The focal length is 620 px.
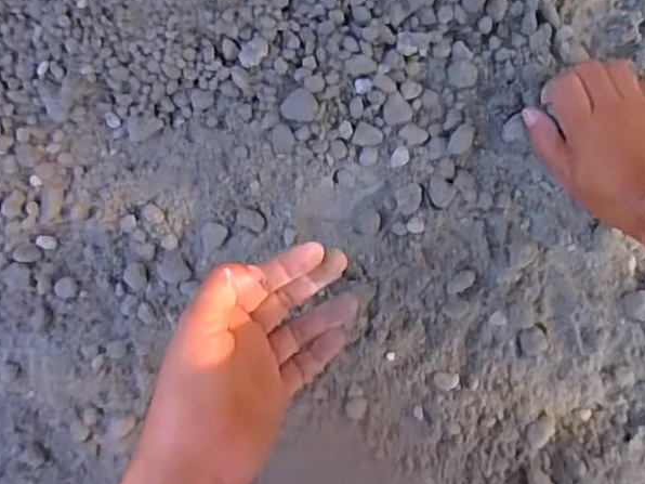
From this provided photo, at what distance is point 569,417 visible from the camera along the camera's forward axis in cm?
48.5

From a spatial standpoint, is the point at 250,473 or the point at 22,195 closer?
the point at 250,473

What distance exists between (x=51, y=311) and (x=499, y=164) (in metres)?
0.372

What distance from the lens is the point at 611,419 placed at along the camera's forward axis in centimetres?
48.5

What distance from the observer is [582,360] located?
47.2 cm

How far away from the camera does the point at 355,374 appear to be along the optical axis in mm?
483

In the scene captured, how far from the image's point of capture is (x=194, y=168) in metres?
0.486

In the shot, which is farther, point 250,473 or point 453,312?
point 453,312

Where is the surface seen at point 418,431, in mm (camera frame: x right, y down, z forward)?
(72, 142, 474)

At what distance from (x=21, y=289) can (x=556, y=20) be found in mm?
475

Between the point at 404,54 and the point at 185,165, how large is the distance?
0.627ft

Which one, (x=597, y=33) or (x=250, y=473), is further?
(x=597, y=33)

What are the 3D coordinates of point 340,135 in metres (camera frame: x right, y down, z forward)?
(0.014, -0.083, 0.482)

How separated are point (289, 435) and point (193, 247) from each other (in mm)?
163

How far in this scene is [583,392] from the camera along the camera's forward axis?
47.9 centimetres

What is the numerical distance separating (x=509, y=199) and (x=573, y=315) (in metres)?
0.099

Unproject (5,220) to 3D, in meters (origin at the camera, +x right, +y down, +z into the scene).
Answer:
(-0.250, -0.017, 0.490)

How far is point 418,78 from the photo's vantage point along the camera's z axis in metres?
0.490

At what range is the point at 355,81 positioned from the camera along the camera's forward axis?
483mm

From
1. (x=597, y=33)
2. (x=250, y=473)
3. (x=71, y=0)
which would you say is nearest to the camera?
(x=250, y=473)

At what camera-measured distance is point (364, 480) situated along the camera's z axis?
0.474 metres

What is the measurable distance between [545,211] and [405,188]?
112 mm

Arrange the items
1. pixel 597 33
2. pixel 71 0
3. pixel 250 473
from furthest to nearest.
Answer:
1. pixel 597 33
2. pixel 71 0
3. pixel 250 473
